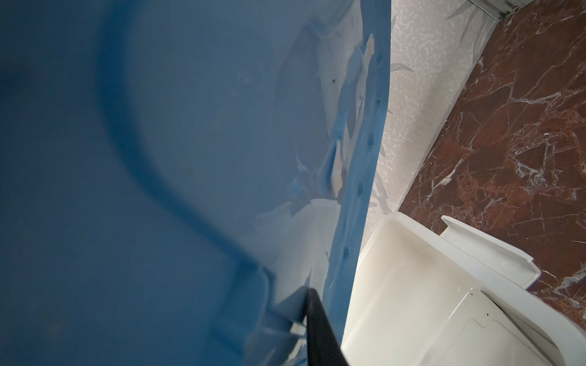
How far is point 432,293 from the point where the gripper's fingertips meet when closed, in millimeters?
344

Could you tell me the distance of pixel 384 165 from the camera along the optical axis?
1.995ft

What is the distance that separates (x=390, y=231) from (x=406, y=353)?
0.21 metres

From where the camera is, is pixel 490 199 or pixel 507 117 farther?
pixel 507 117

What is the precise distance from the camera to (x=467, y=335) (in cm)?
30.3

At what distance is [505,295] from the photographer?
14.9 cm

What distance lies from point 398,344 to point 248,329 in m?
0.40

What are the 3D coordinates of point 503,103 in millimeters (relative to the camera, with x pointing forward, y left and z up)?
(421, -435, 152)

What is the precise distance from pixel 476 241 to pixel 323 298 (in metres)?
0.19

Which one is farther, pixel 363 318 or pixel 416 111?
pixel 416 111

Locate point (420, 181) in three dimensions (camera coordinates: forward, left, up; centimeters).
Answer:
(54.5, -34.1, 0.2)

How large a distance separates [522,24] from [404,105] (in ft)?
0.89

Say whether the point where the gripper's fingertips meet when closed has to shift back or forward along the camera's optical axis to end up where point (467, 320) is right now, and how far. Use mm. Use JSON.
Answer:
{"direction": "forward", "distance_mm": 216}

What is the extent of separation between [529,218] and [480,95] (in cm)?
32.6

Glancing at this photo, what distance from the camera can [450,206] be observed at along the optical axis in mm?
426

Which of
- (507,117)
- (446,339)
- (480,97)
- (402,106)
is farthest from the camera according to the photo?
(402,106)

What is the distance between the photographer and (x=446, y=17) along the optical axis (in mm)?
583

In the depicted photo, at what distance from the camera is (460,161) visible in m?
0.45

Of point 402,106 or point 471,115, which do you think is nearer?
point 471,115

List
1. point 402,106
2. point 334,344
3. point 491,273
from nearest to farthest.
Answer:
1. point 334,344
2. point 491,273
3. point 402,106

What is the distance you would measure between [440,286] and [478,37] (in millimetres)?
676

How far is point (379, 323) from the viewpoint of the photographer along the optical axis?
342 mm

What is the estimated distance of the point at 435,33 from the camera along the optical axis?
0.58 metres

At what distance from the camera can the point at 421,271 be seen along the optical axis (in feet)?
1.06

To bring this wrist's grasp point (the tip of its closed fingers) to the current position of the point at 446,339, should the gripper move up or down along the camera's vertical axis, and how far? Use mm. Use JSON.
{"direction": "down", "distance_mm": 180}

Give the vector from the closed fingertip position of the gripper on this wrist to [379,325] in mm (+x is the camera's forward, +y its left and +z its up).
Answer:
(248, -147, -173)

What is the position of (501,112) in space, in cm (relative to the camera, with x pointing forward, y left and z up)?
(41.6, -42.6, 13.4)
